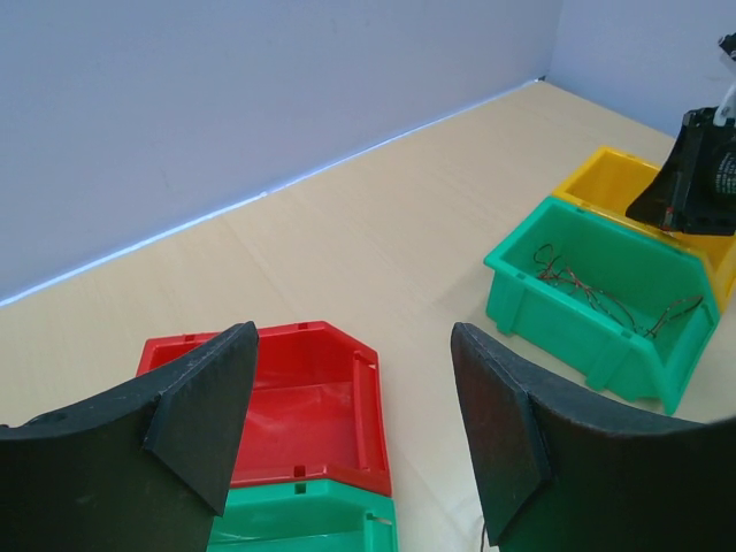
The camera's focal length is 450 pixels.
**Determine how far the end effector tips are from the green plastic bin at [645, 273]. (in cm)**
36 cm

